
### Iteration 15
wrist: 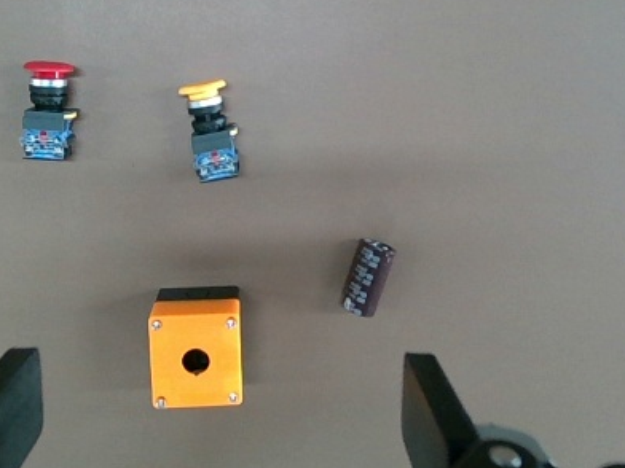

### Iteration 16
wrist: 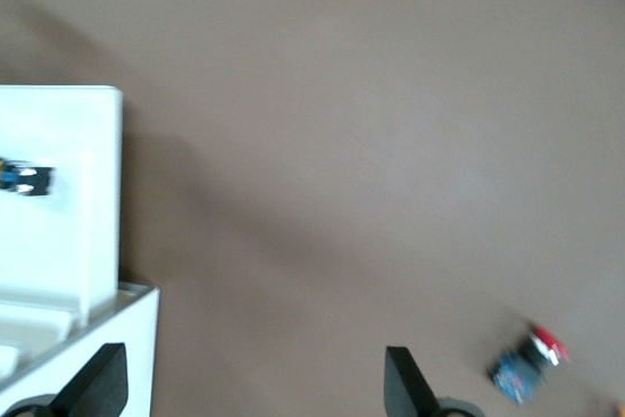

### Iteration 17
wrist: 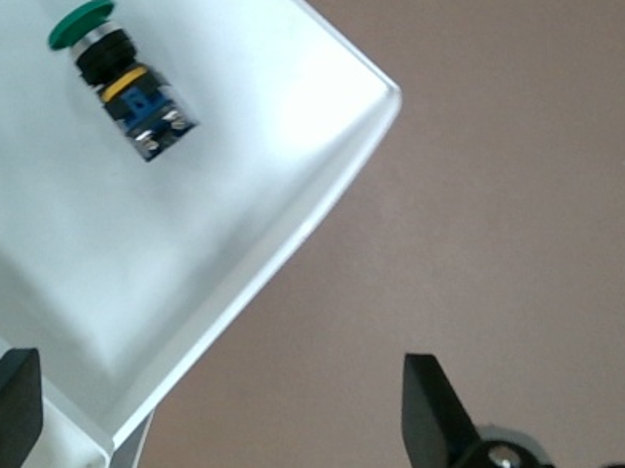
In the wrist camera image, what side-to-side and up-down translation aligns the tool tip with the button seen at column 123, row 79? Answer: Left: 56mm / up: 75mm.
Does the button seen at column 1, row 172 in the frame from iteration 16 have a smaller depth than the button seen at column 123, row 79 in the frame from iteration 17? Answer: Nope.
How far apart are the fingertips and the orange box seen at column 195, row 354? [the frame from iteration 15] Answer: 362mm.
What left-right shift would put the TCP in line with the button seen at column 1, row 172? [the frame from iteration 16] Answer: Left: 266mm.
